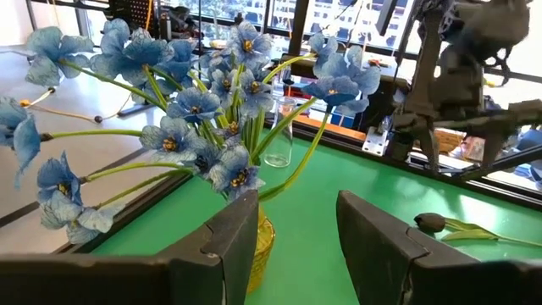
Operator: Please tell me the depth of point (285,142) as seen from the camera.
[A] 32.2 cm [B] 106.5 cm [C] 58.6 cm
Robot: C
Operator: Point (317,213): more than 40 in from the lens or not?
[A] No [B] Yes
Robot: A
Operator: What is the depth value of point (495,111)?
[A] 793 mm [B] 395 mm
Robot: B
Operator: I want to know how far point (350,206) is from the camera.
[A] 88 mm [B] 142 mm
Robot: A
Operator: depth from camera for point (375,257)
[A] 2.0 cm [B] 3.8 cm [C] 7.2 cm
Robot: C
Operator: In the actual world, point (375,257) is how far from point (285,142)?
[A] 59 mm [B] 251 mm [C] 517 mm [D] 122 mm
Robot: C
